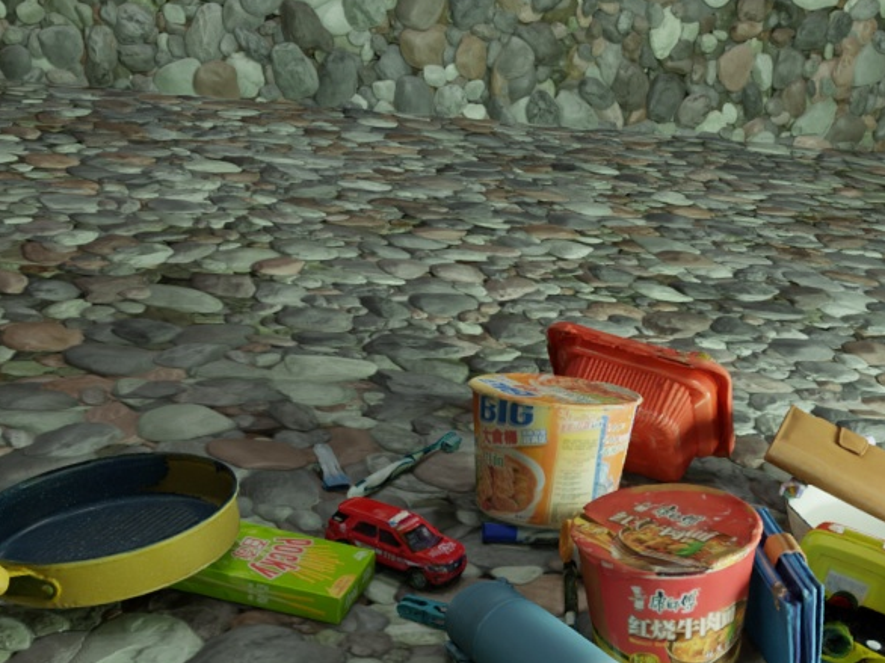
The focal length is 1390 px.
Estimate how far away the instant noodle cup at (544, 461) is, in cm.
120.7
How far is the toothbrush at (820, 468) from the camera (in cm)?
130.0
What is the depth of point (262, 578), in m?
1.049
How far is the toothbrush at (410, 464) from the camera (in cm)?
127.9
